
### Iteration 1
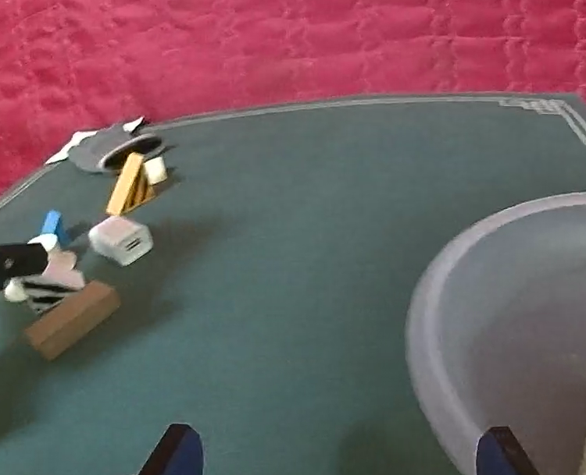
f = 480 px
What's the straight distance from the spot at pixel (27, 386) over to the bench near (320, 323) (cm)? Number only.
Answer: 17.1
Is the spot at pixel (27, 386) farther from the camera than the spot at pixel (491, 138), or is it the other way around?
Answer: spot at pixel (491, 138)

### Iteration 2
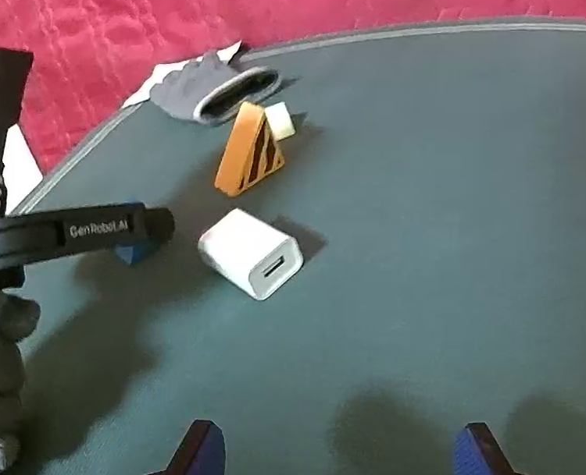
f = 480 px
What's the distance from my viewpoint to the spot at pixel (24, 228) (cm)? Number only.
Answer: 16.4

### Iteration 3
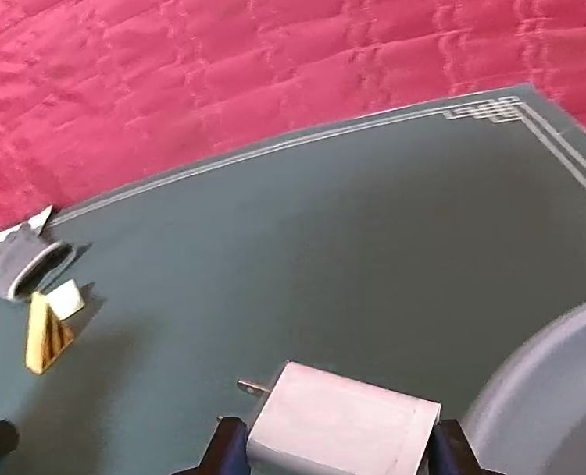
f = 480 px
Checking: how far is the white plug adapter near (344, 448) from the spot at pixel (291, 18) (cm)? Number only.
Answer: 50.2
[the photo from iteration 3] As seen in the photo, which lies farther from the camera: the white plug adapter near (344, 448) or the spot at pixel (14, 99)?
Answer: spot at pixel (14, 99)
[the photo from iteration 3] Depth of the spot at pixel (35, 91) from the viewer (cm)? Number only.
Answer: 55.2
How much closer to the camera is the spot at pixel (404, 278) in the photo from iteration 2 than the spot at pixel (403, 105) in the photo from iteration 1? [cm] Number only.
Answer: 37.1
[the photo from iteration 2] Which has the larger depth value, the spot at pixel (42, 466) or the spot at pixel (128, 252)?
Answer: spot at pixel (128, 252)
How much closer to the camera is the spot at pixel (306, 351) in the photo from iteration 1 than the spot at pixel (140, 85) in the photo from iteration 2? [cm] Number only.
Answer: 46.3
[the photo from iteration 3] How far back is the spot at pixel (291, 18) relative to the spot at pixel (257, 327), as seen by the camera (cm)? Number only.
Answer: 21.8
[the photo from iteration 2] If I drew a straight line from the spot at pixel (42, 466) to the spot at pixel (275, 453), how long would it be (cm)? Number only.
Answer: 11.6
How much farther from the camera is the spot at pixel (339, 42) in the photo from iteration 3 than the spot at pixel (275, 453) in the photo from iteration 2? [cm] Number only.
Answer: 36.4
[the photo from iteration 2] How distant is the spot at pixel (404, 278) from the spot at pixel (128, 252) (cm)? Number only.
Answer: 16.5
